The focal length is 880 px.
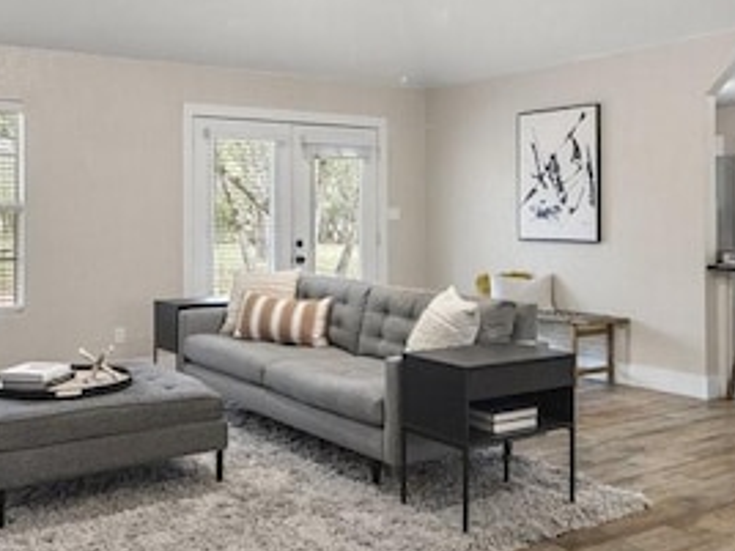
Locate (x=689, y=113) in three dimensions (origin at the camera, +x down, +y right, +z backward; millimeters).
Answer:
(-1076, 2101, -5940)

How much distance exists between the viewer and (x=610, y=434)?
5028 mm

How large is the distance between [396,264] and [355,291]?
2.88 metres

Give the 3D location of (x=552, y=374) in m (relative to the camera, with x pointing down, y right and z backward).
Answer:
(0.40, 0.75, -3.70)

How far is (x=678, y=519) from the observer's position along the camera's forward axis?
12.0 feet

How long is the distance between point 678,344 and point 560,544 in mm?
3123

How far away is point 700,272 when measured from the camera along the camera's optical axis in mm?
5940

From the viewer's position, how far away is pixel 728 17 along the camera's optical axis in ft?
18.0

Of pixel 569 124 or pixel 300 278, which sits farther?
pixel 569 124

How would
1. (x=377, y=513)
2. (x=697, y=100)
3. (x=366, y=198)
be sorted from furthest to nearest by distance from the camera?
(x=366, y=198), (x=697, y=100), (x=377, y=513)

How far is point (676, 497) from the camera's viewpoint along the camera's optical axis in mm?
3943

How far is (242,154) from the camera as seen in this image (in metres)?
6.78

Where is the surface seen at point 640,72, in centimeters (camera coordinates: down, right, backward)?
(-142, 188, -623)

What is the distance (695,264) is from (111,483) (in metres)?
4.04

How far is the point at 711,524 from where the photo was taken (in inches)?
142

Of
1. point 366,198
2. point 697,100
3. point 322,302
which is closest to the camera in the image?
point 322,302

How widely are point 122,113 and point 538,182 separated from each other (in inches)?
127

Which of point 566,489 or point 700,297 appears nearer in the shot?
point 566,489

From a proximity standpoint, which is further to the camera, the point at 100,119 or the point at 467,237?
the point at 467,237

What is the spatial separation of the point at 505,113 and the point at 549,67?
0.56 meters

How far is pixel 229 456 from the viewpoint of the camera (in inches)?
170

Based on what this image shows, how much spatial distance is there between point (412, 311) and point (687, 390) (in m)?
2.53

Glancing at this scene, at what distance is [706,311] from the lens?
19.5 ft
